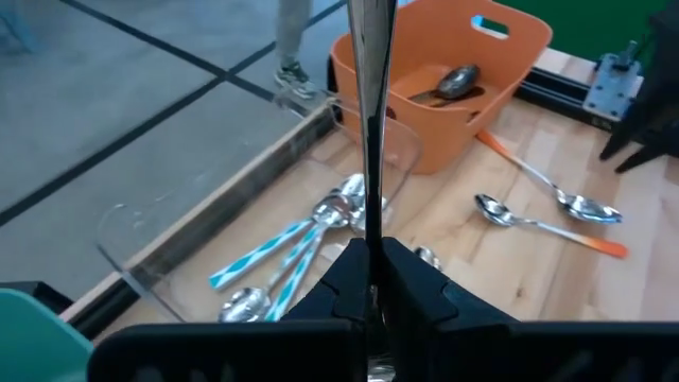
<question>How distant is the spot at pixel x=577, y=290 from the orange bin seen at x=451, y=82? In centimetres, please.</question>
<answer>I get 33.3 cm.</answer>
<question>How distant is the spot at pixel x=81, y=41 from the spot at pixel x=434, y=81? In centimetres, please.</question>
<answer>I get 261.0 cm.</answer>
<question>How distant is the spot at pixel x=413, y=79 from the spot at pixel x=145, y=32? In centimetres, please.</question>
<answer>I get 243.7 cm.</answer>
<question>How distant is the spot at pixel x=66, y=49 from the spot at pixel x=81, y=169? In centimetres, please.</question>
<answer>I get 117.4 cm.</answer>
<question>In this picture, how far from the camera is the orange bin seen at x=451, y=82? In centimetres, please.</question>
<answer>The depth is 52.6 cm.</answer>
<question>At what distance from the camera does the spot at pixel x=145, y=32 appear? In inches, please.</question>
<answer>The spot at pixel x=145, y=32 sits about 90.5 in away.</answer>
